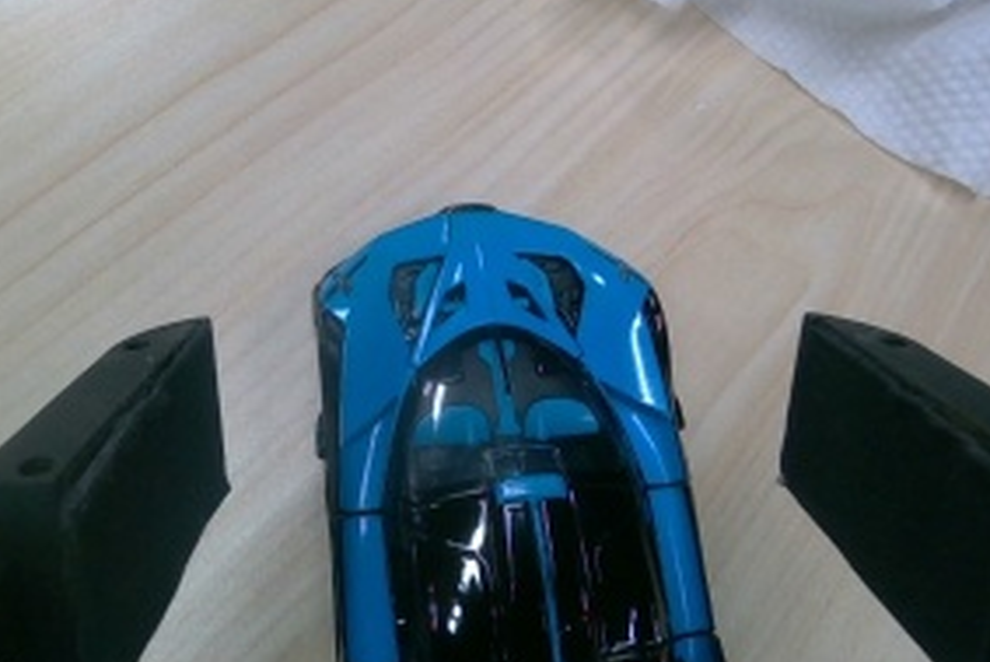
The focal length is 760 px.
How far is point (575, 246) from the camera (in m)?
0.15
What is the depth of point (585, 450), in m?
0.13
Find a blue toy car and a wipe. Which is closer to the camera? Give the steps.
Blue toy car: at (519, 586), depth ~ 12.0 cm
Wipe: at (932, 5), depth ~ 19.2 cm
Comparison: 12.0 < 19.2
Closer to the camera: blue toy car
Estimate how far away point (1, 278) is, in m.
0.16
